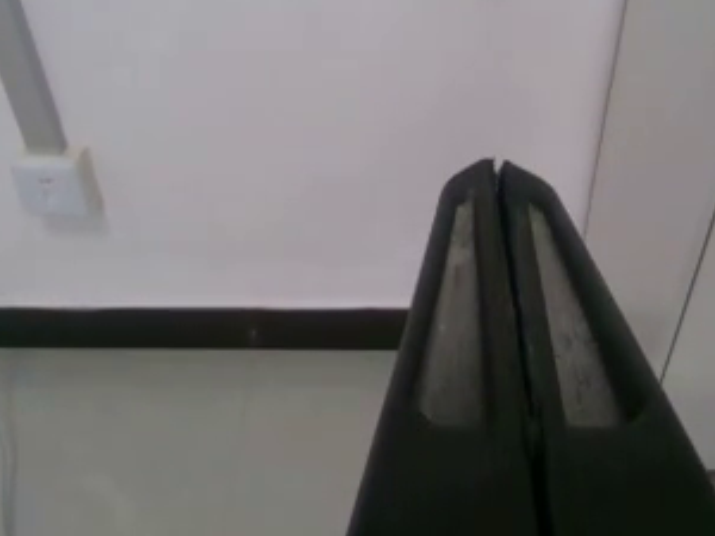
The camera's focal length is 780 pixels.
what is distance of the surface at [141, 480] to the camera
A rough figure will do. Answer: Around 71 centimeters.
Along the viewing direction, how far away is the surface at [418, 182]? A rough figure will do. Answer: Around 65 centimeters.
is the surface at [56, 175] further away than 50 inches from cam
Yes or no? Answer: No.
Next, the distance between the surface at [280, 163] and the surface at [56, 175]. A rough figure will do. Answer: Around 18 centimeters.
